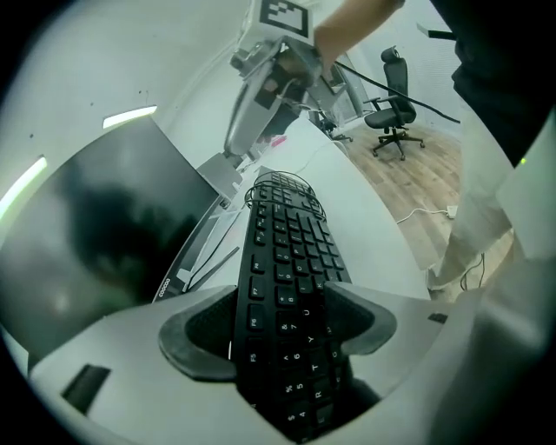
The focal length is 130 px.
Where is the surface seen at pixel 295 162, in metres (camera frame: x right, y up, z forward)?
(0.064, 0.237, 0.501)

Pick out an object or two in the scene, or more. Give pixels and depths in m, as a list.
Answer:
- black keyboard [291, 252]: 0.121 m

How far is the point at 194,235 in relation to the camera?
283 mm

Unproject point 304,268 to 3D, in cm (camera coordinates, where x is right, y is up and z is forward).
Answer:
(2.2, -4.2, 11.3)

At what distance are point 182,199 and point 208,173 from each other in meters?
0.401

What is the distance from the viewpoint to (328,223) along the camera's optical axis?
0.216 meters

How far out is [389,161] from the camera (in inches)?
51.92

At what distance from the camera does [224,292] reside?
2.81 inches

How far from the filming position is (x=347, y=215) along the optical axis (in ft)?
0.665

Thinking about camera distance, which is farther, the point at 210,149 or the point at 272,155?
the point at 210,149

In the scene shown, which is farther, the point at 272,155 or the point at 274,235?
the point at 272,155

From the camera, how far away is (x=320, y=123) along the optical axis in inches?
42.43

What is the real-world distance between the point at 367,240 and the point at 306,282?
11.3cm

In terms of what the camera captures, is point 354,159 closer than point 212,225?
No

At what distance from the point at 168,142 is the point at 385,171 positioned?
1.884 metres

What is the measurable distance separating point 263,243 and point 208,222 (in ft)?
1.634

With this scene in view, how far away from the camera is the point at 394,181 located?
1101 mm

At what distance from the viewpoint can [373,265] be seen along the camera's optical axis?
0.133 m
